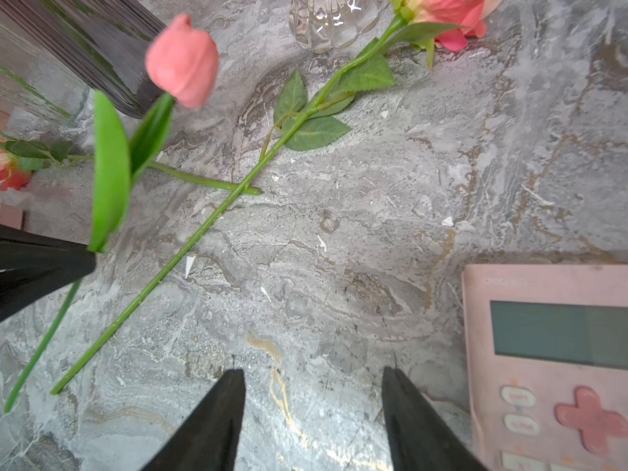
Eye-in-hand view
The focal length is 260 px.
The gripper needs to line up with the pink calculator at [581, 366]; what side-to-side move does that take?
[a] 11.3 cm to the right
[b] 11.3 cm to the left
a
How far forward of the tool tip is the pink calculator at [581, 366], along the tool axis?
1.5 cm
